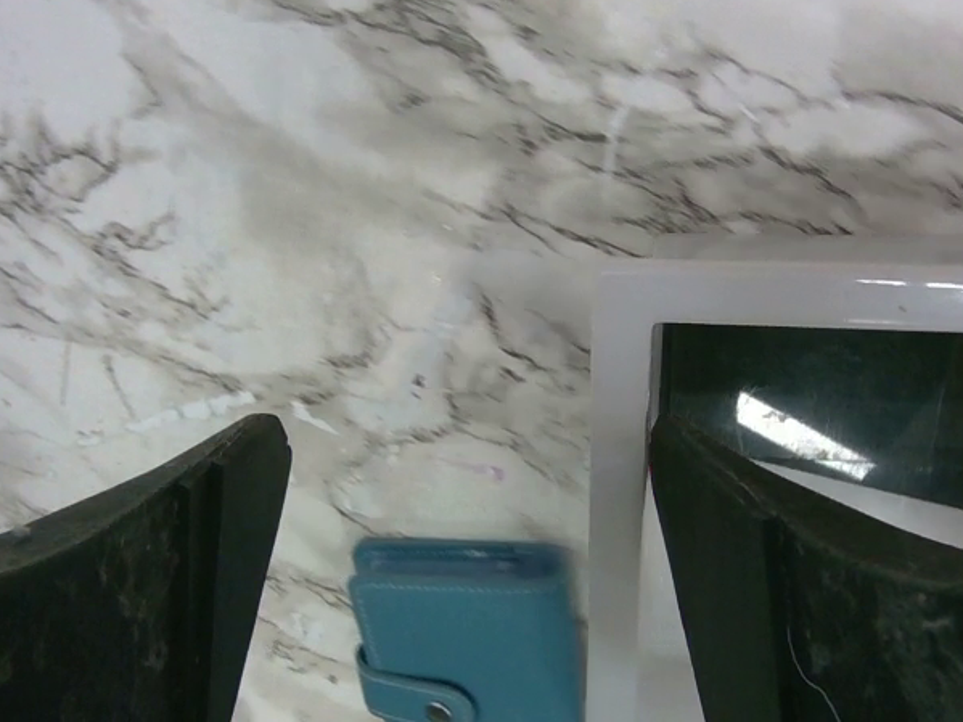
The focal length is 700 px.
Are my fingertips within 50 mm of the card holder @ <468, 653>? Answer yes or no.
No
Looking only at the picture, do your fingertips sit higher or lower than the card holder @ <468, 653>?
Higher
